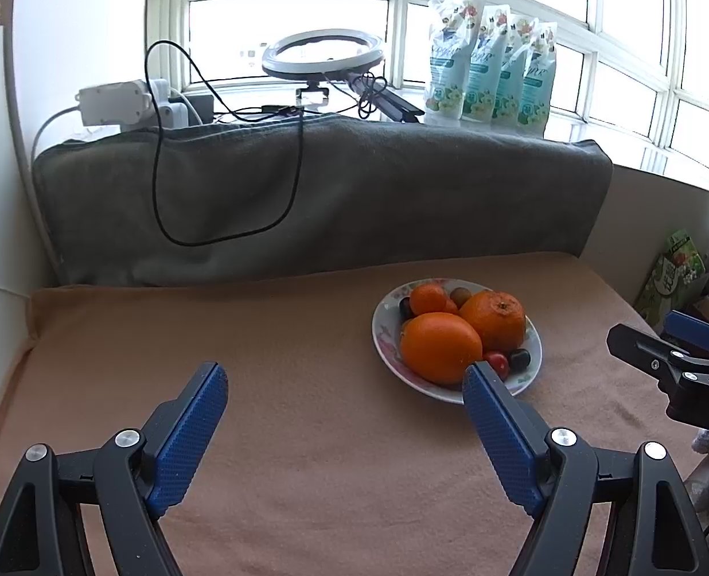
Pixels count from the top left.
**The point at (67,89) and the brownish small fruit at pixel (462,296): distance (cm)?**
62 centimeters

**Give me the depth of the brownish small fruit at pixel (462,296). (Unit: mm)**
385 millimeters

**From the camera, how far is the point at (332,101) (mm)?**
656 millimeters

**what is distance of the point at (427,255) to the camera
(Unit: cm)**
47 centimeters

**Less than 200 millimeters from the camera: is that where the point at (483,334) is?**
no

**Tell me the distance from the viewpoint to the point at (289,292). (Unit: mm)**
422 millimeters

